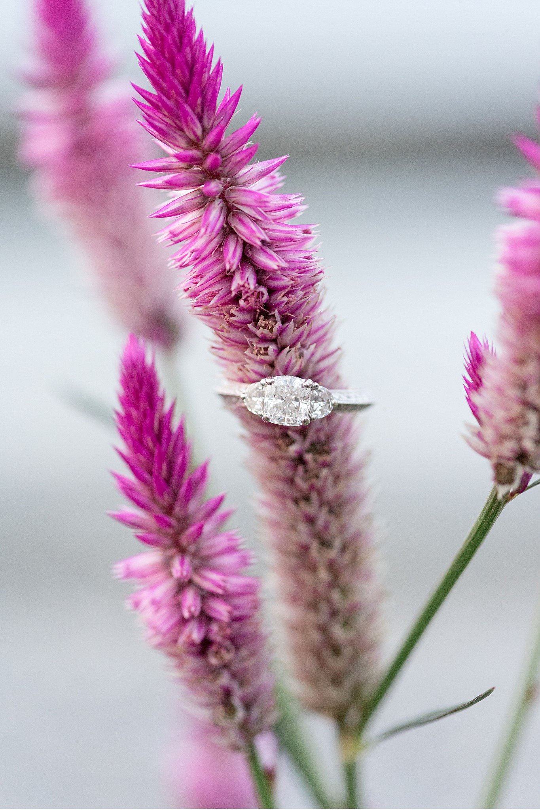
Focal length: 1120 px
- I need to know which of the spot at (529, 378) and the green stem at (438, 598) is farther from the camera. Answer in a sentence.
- Given the spot at (529, 378) and the green stem at (438, 598), the farther one from the lens is the green stem at (438, 598).
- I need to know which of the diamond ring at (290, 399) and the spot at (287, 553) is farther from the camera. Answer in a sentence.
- Given the diamond ring at (290, 399) and the spot at (287, 553), the farther one from the lens is the spot at (287, 553).
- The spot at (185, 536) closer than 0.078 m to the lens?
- no
